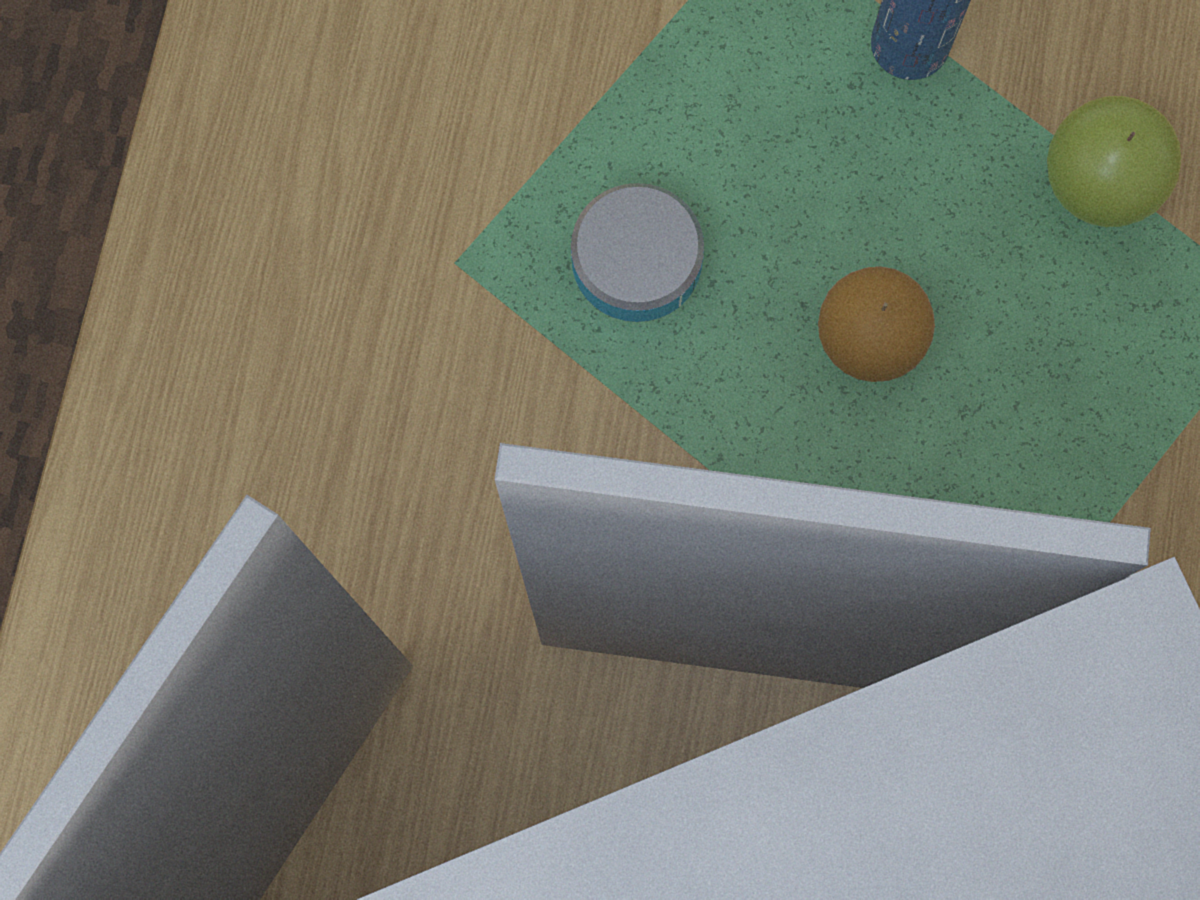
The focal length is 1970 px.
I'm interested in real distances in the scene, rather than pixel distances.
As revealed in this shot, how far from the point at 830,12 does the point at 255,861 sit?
0.666m

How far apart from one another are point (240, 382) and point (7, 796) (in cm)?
29.5

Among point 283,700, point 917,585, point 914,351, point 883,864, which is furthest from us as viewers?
point 914,351

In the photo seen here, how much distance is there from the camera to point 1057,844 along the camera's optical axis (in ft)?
2.289

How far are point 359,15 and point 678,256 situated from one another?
0.924 feet

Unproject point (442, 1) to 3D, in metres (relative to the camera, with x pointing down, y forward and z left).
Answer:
(-0.302, 1.327, 0.106)

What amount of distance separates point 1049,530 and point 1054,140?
0.591m

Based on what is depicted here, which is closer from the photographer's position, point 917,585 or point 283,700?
point 917,585

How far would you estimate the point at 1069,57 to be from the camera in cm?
131.6

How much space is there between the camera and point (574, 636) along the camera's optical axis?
45.80 inches

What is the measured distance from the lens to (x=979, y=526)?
2.370 feet

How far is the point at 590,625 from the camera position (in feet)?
3.620

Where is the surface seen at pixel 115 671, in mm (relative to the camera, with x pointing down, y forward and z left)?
(138, 1230, 303)

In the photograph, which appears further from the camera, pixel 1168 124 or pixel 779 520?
pixel 1168 124

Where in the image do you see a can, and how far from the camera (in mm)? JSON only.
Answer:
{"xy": [637, 252], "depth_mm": 1250}

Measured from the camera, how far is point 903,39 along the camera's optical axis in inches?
49.34

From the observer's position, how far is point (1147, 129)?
1.224m

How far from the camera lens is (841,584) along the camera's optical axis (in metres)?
0.853
